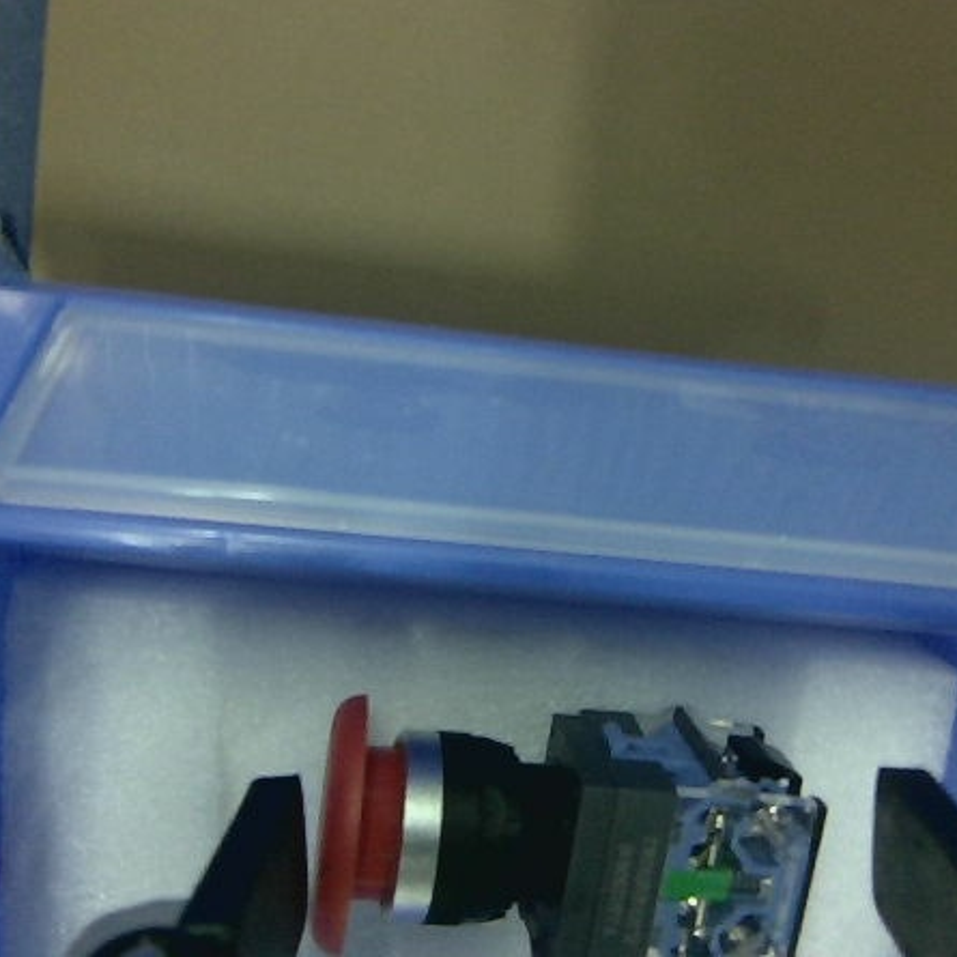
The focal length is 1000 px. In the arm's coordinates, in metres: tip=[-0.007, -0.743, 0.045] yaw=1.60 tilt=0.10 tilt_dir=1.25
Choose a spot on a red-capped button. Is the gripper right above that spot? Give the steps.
Red-capped button: pixel (543, 850)
Spot straight below the gripper: (582, 801)
Error right in the image ≈ -0.007 m
Error up in the image ≈ -0.004 m
Image right, in the arm's axes = (cos(yaw), sin(yaw)) = (cos(1.60), sin(1.60)) = (-0.029, 1.000)
Image up, in the arm's axes = (-sin(yaw), cos(yaw)) = (-1.000, -0.029)
Move = error right × image right + error up × image up = -0.007 × (-0.029, 1.000) + (-0.004) × (-1.000, -0.029) = (0.004, -0.007) m
New position = tip + move = (-0.007, -0.743) + (0.004, -0.007) = (-0.003, -0.750) m
Length of the move = √(0.004² + (-0.007)²) = 0.008 m
Lined up (within 0.02 m)? 0.008 < 0.02, so yes
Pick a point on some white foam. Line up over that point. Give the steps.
White foam: pixel (134, 680)
Spot straight below the gripper: (582, 801)
Error right in the image ≈ -0.076 m
Error up in the image ≈ 0.016 m
Image right, in the arm's axes = (cos(yaw), sin(yaw)) = (cos(1.60), sin(1.60)) = (-0.029, 1.000)
Image up, in the arm's axes = (-sin(yaw), cos(yaw)) = (-1.000, -0.029)
Move = error right × image right + error up × image up = -0.076 × (-0.029, 1.000) + 0.016 × (-1.000, -0.029) = (-0.014, -0.076) m
New position = tip + move = (-0.007, -0.743) + (-0.014, -0.076) = (-0.021, -0.819) m
Length of the move = √((-0.014)² + (-0.076)²) = 0.077 m
Already lined up (within 0.02 m)? 0.077 ≥ 0.02, so no
